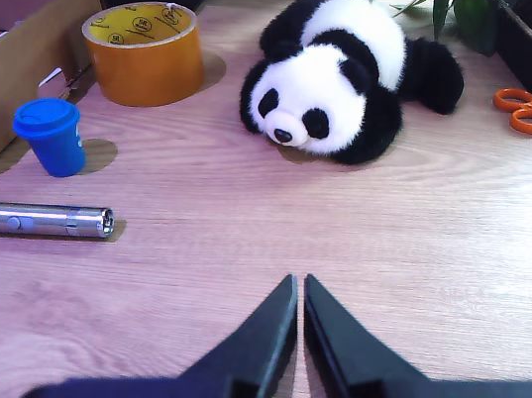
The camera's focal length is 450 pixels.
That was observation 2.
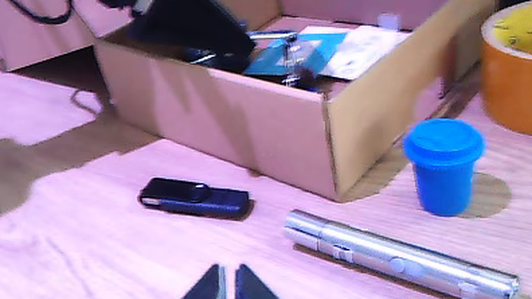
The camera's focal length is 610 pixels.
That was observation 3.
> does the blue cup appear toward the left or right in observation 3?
right
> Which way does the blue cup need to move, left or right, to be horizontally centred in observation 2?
right
